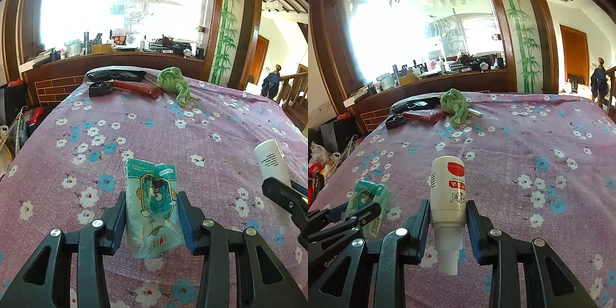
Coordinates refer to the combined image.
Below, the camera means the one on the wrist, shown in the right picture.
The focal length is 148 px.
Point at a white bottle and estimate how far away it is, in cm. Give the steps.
Pixel: (448, 189)
Opposite edges: (430, 215), (466, 215)
Apparent size = 466 − 430 = 36 px
Real size ≈ 2.6 cm
Distance = focal length × real size / apparent size = 148 × 2.6 / 36 = 10.7 cm
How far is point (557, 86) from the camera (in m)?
0.532
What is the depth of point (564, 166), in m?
0.191
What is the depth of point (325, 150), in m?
0.831
